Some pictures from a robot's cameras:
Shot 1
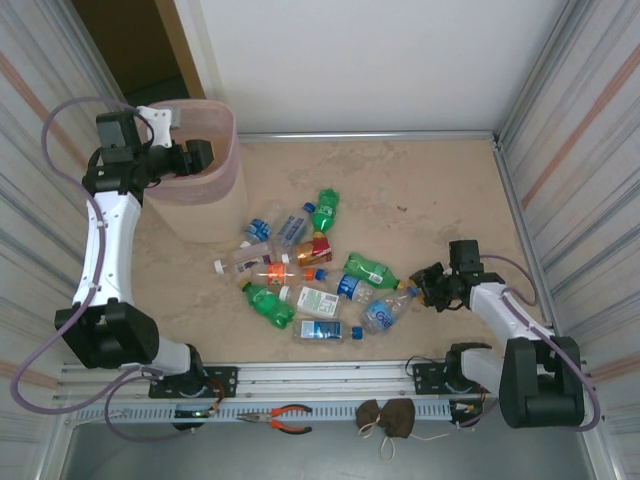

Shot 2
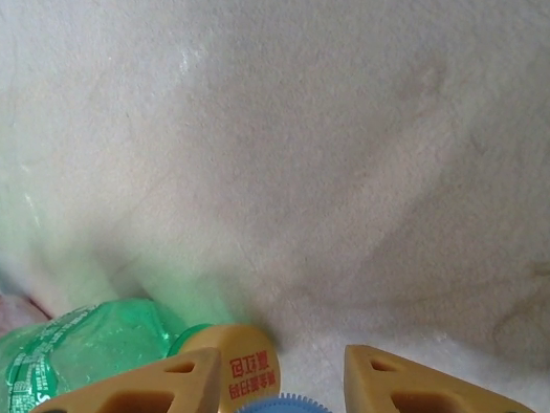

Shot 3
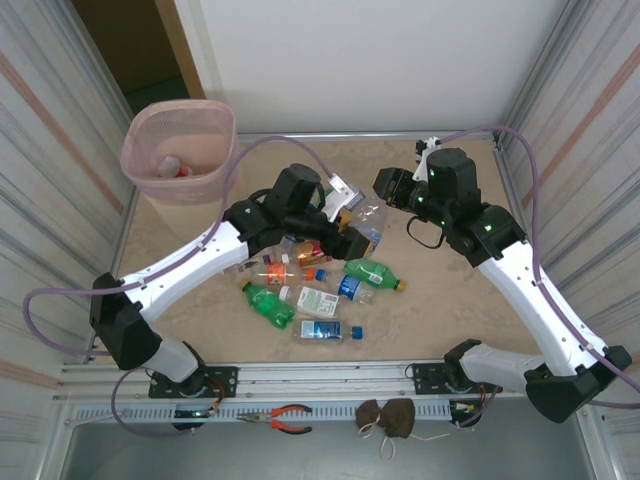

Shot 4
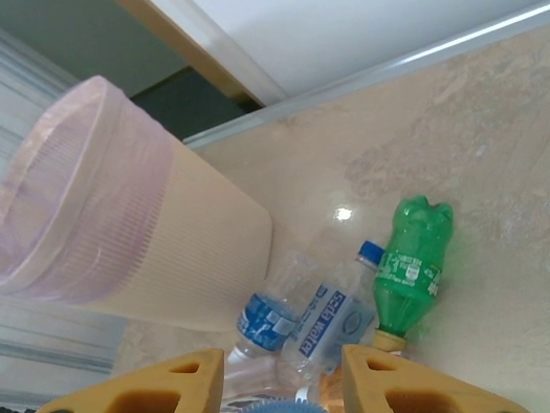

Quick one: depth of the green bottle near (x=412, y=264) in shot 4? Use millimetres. About 394 millimeters.
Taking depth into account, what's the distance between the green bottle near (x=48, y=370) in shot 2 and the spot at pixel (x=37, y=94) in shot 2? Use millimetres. About 91 millimeters.
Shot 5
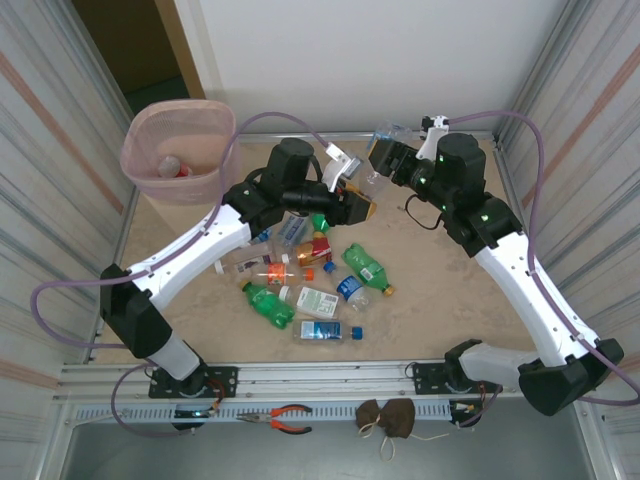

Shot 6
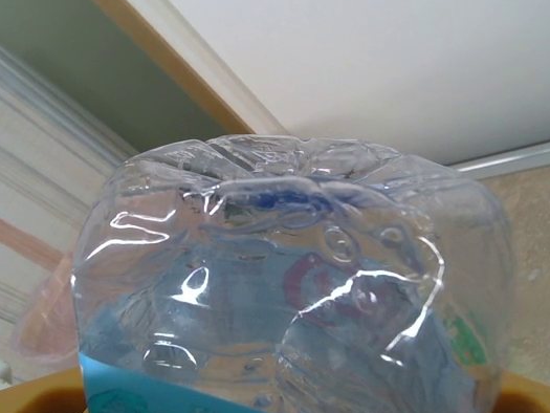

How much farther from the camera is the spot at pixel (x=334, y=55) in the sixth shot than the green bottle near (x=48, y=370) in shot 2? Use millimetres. 475 millimeters.
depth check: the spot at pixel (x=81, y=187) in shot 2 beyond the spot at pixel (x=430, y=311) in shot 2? Yes.
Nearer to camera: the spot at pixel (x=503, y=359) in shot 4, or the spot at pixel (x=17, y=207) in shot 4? The spot at pixel (x=503, y=359) in shot 4.
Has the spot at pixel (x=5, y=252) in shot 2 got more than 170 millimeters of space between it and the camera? Yes.
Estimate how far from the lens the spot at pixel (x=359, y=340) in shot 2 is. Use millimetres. About 105 millimeters.
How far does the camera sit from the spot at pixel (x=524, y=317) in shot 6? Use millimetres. About 431 millimeters.
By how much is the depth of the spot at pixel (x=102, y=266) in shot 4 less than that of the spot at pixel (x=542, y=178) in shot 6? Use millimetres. 113 millimeters.
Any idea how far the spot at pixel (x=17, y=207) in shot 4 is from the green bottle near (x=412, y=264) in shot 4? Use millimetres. About 502 millimeters.
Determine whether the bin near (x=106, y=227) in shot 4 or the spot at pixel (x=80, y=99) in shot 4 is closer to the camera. The bin near (x=106, y=227) in shot 4.
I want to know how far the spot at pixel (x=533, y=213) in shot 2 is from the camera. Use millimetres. About 66 millimeters.
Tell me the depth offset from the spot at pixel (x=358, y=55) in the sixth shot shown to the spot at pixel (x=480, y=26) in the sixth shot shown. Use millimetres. About -90 millimeters.
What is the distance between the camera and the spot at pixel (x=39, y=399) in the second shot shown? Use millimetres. About 131 millimeters.
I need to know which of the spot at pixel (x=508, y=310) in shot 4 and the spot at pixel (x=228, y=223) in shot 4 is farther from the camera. The spot at pixel (x=228, y=223) in shot 4.
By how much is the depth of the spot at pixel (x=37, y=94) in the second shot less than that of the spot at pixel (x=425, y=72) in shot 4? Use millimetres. 425 millimeters.
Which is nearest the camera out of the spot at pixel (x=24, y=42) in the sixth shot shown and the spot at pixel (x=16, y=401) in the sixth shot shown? The spot at pixel (x=16, y=401) in the sixth shot shown.
